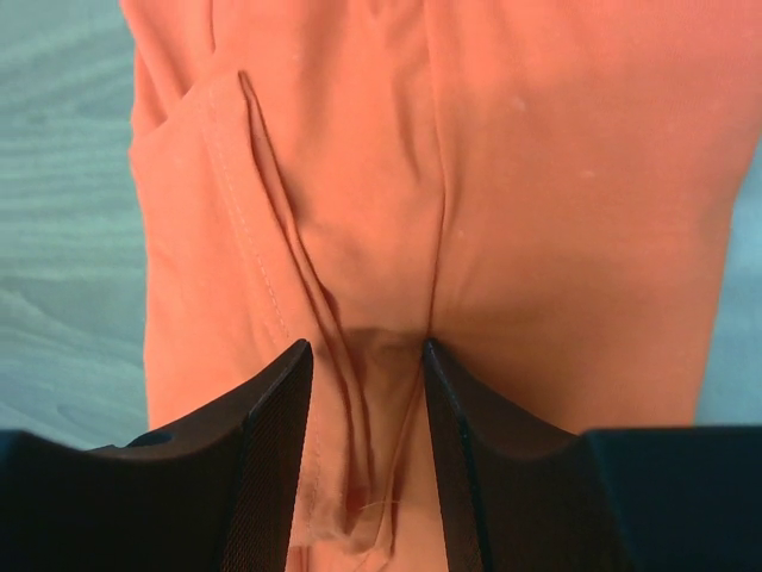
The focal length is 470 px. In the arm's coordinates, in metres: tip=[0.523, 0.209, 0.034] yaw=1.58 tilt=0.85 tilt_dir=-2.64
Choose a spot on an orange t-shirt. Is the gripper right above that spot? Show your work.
Orange t-shirt: at (501, 179)
Going straight down, the gripper lands at: (369, 348)
Error right in the picture ≈ 0.040 m
Error up in the picture ≈ 0.052 m
Picture right, in the arm's axes = (cos(yaw), sin(yaw)) = (cos(1.58), sin(1.58)) = (-0.009, 1.000)
Picture up, in the arm's axes = (-sin(yaw), cos(yaw)) = (-1.000, -0.009)
Move = error right × picture right + error up × picture up = 0.040 × (-0.009, 1.000) + 0.052 × (-1.000, -0.009) = (-0.052, 0.040) m
Goal = tip + move = (0.523, 0.209) + (-0.052, 0.040) = (0.471, 0.249) m
Length of the move = √((-0.052)² + 0.040²) = 0.066 m
Lined up (within 0.02 m)? 0.066 ≥ 0.02, so no
